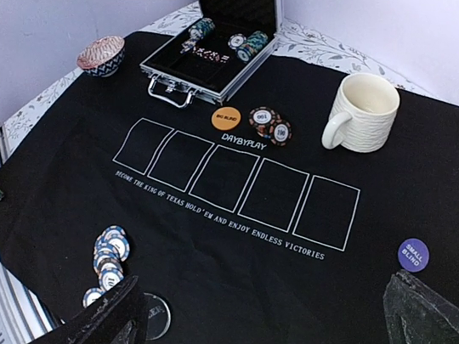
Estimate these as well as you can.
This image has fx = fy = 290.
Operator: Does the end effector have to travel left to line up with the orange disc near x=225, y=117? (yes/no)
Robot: Yes.
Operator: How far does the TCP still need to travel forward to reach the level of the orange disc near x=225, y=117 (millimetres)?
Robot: 389 millimetres.
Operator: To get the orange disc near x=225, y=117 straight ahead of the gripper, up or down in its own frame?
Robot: Down.
